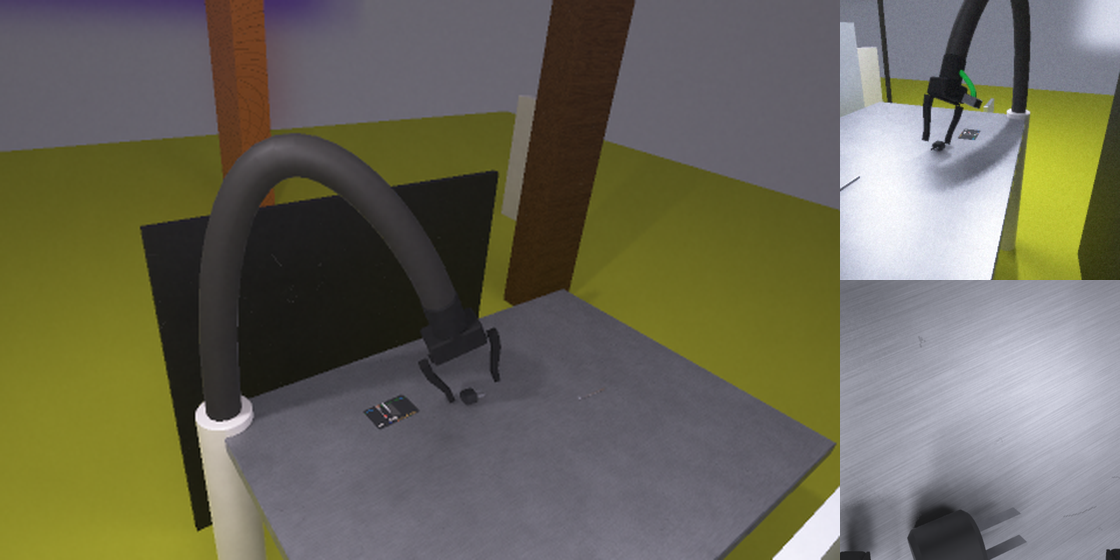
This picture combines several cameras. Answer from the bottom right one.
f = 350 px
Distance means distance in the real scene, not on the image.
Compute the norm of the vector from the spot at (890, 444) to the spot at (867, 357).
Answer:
0.031 meters
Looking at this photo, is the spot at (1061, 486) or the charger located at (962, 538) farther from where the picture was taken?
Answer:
the spot at (1061, 486)
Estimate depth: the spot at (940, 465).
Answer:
0.133 meters
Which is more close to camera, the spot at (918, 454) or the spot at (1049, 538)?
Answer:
the spot at (918, 454)
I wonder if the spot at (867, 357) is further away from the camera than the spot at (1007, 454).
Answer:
no
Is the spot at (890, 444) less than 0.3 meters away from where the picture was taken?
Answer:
yes
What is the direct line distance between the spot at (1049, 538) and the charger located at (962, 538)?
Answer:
0.056 meters
